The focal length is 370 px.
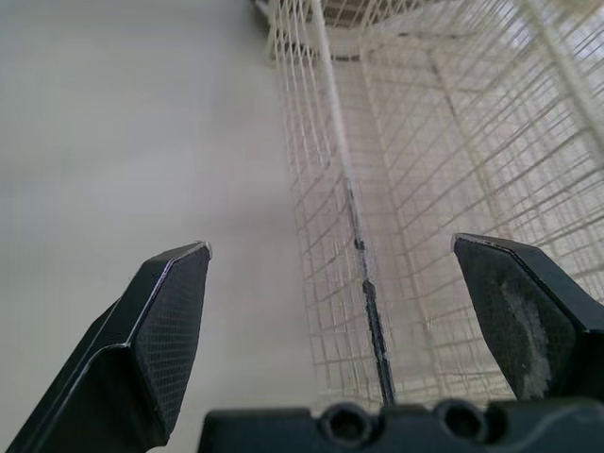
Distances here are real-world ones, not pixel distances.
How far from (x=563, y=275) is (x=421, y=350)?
0.161 meters

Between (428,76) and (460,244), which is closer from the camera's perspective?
(460,244)

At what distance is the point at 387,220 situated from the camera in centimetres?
25.0

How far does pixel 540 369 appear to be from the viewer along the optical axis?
66 millimetres

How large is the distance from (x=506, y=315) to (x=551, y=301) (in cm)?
1.4

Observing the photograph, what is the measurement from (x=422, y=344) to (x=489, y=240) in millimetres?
148

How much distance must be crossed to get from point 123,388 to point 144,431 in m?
0.012

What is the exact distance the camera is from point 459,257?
10.2 centimetres

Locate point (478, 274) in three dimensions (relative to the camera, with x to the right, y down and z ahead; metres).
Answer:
(0.043, 0.011, 0.090)

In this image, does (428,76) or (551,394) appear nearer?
(551,394)

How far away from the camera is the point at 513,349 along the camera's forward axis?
0.074m

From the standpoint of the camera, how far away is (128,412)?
0.064 meters

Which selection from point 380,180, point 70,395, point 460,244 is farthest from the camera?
point 380,180

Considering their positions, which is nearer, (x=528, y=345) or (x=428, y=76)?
(x=528, y=345)

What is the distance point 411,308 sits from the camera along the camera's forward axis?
0.229 metres

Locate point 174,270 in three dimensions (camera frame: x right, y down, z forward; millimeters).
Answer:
(-27, 8, 77)

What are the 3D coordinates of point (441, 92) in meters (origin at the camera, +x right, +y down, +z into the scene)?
(0.117, -0.118, 0.307)

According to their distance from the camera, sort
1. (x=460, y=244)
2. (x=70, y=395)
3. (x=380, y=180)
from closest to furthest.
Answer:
(x=70, y=395) → (x=460, y=244) → (x=380, y=180)

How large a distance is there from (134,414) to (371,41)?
1.080ft

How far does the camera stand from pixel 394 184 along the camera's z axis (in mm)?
263

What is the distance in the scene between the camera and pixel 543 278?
0.223ft

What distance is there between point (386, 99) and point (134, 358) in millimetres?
283

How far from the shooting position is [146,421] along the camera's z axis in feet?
0.220
